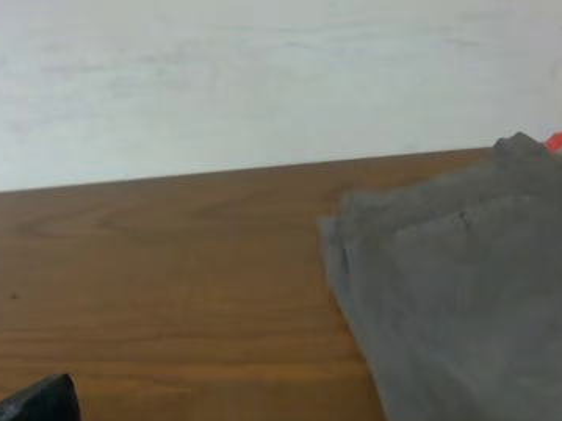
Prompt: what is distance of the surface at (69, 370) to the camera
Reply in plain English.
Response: The depth of the surface at (69, 370) is 36.5 centimetres.

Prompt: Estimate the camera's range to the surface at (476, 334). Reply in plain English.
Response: The z-distance from the camera to the surface at (476, 334) is 31.5 centimetres.

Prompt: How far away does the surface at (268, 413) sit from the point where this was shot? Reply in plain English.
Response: The camera is separated from the surface at (268, 413) by 30.2 centimetres.

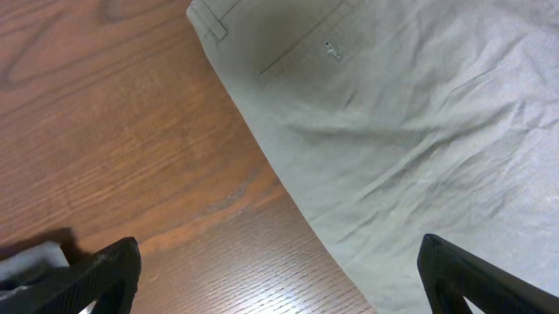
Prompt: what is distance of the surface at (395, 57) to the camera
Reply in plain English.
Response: The depth of the surface at (395, 57) is 25.1 centimetres.

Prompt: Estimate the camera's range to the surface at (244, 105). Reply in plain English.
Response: The z-distance from the camera to the surface at (244, 105) is 27.3 centimetres.

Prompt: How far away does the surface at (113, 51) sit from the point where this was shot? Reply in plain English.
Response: The camera is separated from the surface at (113, 51) by 29.7 centimetres.

